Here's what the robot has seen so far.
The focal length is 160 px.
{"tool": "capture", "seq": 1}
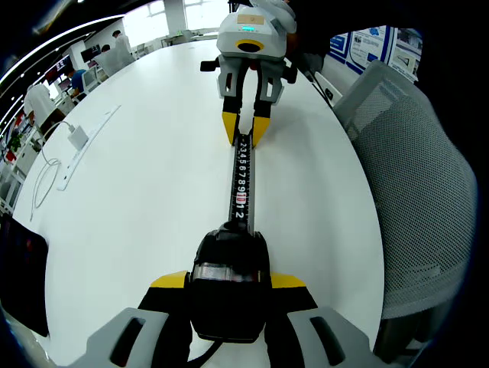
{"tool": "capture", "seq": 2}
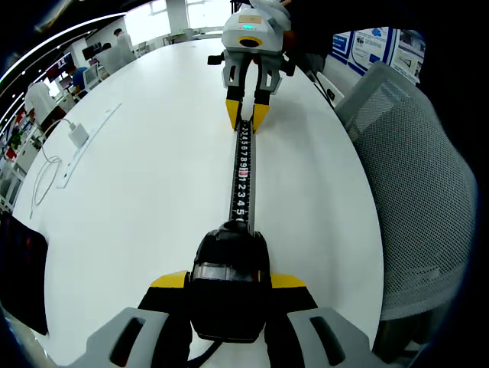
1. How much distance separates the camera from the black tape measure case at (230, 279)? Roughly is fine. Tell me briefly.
Approximately 77 mm.
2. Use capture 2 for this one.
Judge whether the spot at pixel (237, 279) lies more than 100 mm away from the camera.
No.
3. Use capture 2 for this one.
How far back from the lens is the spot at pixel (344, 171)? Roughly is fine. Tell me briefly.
209 mm from the camera.
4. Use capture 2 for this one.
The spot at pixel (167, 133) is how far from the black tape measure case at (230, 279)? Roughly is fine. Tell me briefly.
255 mm or so.
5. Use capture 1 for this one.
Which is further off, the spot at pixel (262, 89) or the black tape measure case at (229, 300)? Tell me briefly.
the spot at pixel (262, 89)
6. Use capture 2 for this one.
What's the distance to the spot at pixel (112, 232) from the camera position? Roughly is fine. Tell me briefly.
166 mm, roughly.
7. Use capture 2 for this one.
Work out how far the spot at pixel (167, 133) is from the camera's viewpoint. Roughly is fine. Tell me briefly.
It's roughly 249 mm from the lens.
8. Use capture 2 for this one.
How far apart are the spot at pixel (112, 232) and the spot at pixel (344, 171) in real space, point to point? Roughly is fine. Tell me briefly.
approx 344 mm
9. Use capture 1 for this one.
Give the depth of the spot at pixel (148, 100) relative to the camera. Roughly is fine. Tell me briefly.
Its depth is about 333 mm.
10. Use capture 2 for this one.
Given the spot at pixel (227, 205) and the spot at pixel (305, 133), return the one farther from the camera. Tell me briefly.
The spot at pixel (305, 133), I'd say.
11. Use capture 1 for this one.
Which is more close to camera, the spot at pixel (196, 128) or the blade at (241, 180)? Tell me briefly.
That would be the blade at (241, 180).
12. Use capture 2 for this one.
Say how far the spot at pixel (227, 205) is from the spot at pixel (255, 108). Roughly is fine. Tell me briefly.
Just about 144 mm.
